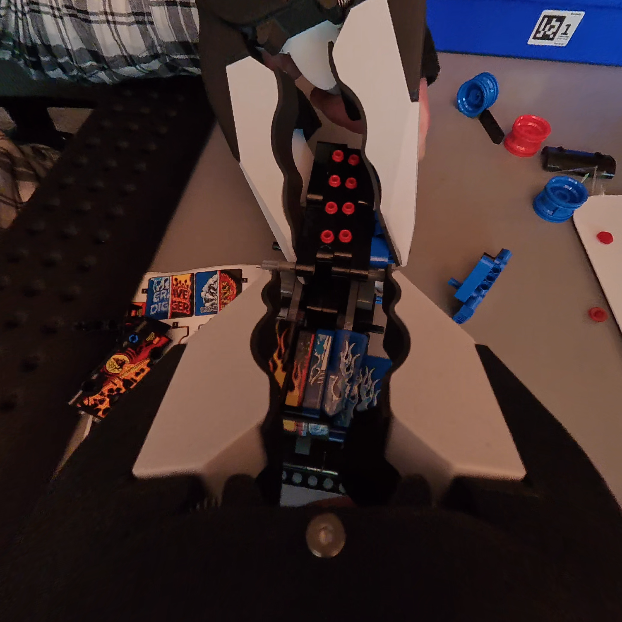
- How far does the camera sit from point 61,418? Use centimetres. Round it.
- About 19cm.
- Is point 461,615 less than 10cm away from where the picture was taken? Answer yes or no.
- yes
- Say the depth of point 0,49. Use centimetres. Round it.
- Somewhere near 30cm.
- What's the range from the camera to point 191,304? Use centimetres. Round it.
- The camera is 23cm from point 191,304.
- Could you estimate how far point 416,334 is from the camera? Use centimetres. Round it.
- 9cm, roughly.
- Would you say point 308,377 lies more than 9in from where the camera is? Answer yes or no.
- no
